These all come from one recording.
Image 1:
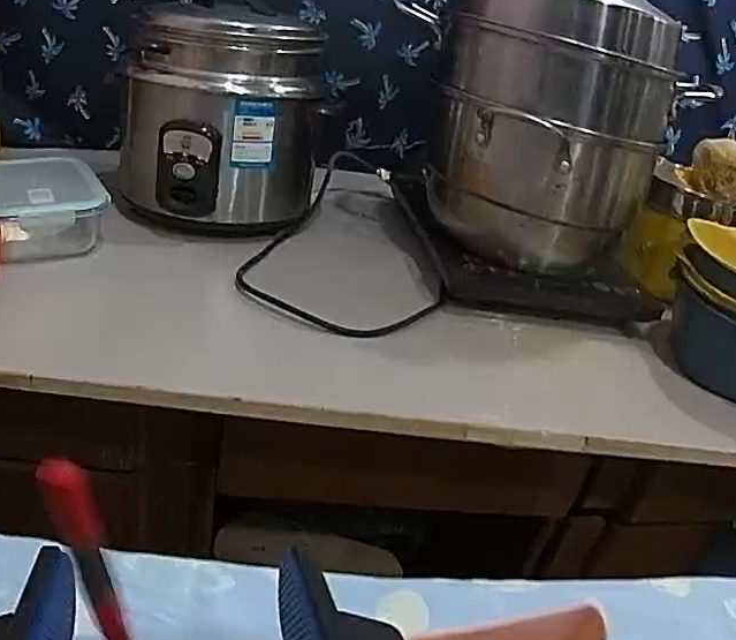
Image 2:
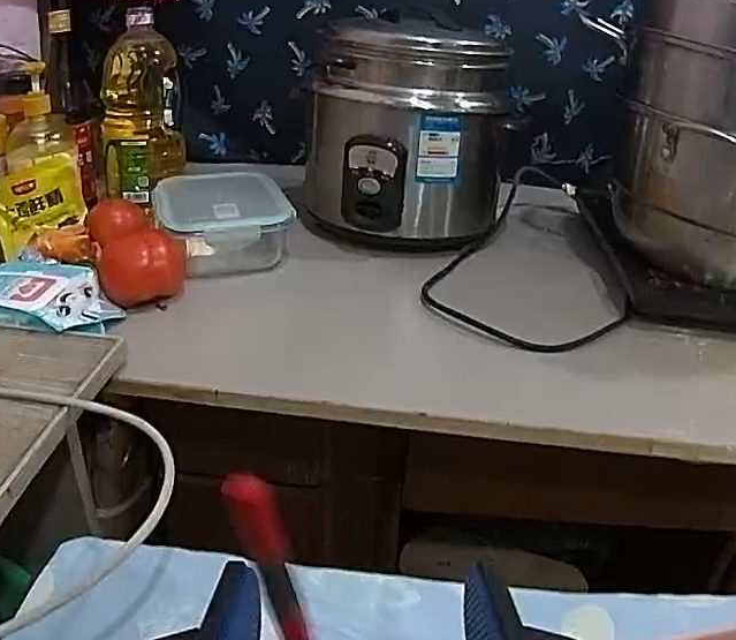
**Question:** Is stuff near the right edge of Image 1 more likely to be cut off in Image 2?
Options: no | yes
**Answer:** yes

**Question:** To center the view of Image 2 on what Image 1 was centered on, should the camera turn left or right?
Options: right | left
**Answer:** right

